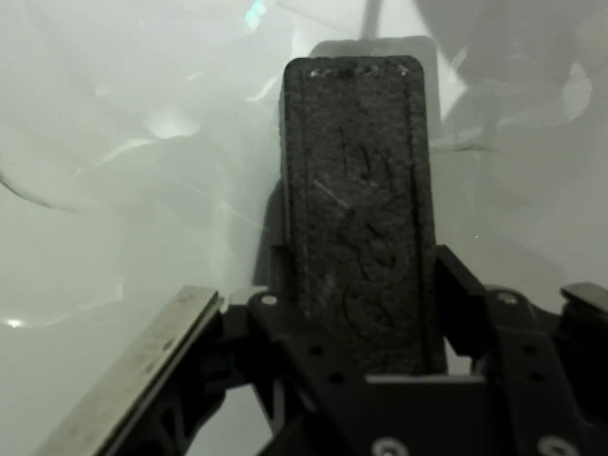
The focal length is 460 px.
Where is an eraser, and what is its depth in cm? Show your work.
Position in the image: (360, 190)
Edges: (284, 222), (432, 211)
Size in pixels = √((432 - 284)² + (222 - 211)²) = 148 px
True size ≈ 5.2 cm
Distance from the camera = focal length × true size / size in pixels = 460 × 5.2 / 148 = 16.2 cm
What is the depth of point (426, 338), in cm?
15.6
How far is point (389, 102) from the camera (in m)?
0.170
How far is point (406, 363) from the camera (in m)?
0.155
